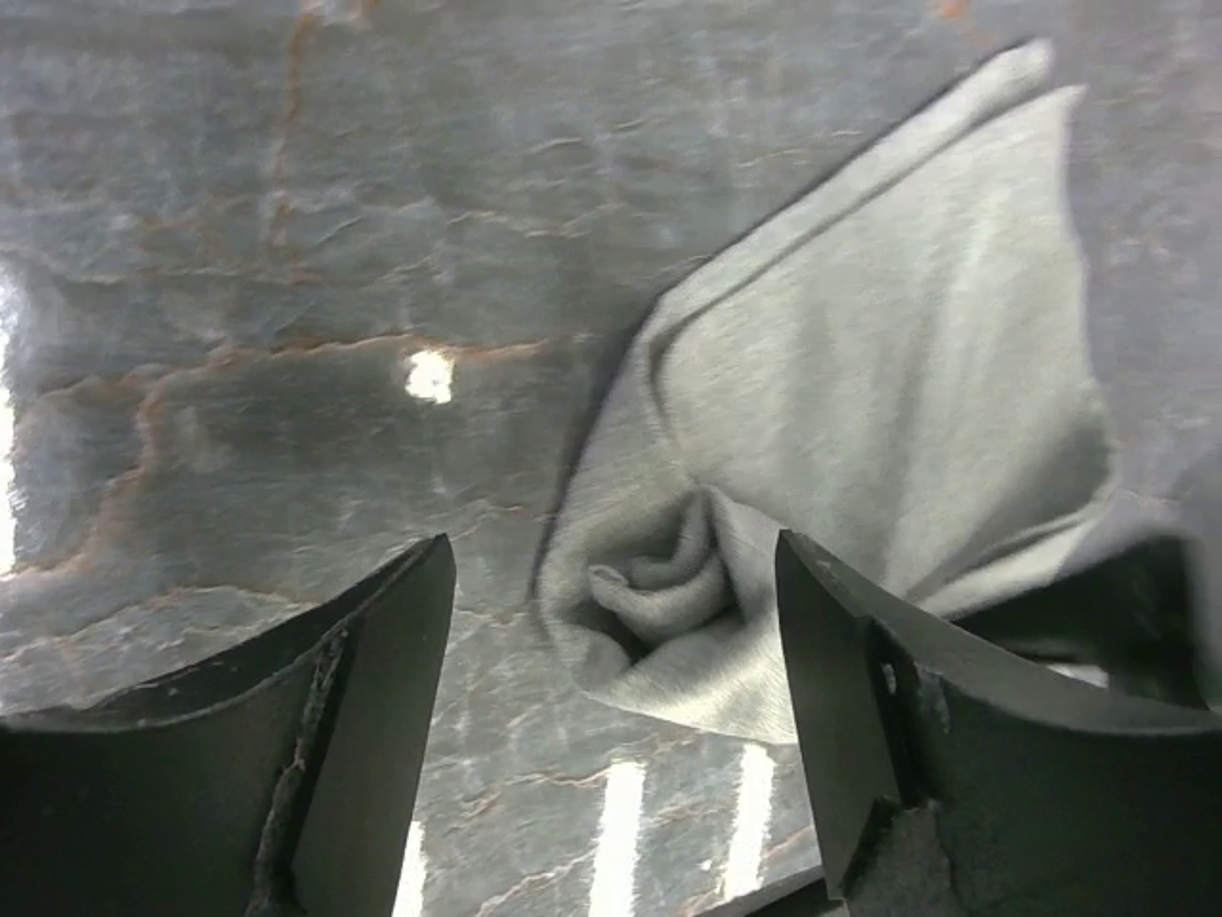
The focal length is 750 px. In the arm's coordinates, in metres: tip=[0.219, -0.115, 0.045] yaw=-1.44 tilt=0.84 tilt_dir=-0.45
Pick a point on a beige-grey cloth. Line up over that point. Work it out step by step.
Beige-grey cloth: at (867, 381)
Where the gripper would land: (528, 509)
Offset right in the image ≈ 0.119 m
Offset up in the image ≈ 0.025 m
Image right, in the arm's axes = (cos(yaw), sin(yaw)) = (cos(-1.44), sin(-1.44)) = (0.130, -0.991)
Image up, in the arm's axes = (-sin(yaw), cos(yaw)) = (0.991, 0.130)
Move = offset right × image right + offset up × image up = 0.119 × (0.130, -0.991) + 0.025 × (0.991, 0.130) = (0.040, -0.115) m
Target = tip + move = (0.219, -0.115) + (0.040, -0.115) = (0.259, -0.230) m
Distance to move = √(0.040² + (-0.115)²) = 0.122 m
Already lined up (within 0.02 m)? 0.122 ≥ 0.02, so no
